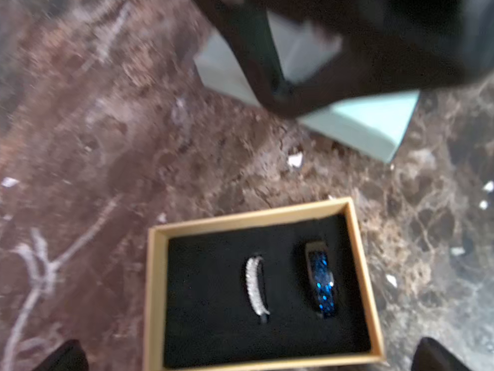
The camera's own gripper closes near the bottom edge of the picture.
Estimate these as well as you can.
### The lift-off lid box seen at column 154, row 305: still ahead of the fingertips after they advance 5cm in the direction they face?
no

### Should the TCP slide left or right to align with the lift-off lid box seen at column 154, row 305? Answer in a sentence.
With the gripper as reference, the lift-off lid box seen at column 154, row 305 sits to the left.

